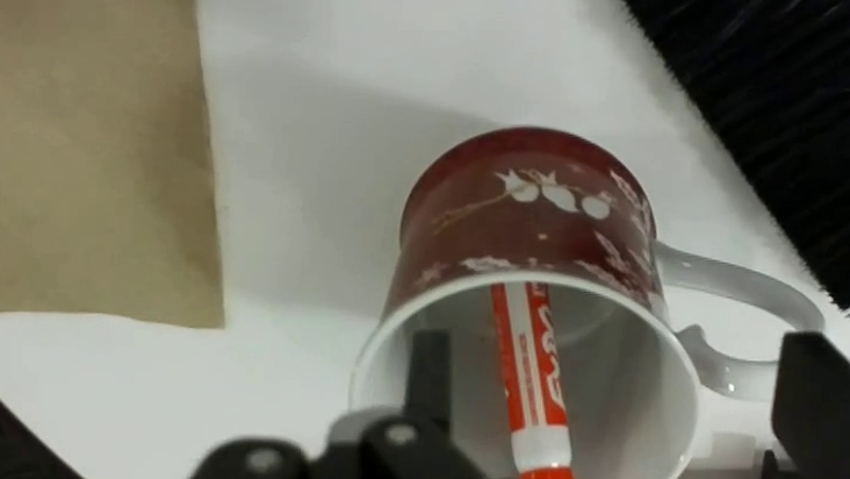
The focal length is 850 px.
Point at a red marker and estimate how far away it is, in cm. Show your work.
Location: (533, 374)
Endpoints: (509, 419), (564, 410)
Size in the image = √((564 - 509)² + (419 - 410)²) = 56 px
True size ≈ 1.6 cm
Depth = focal length × true size / size in the image = 850 × 1.6 / 56 = 24.3 cm
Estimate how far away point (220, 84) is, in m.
0.282
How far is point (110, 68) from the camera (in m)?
0.279
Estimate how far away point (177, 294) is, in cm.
32.7
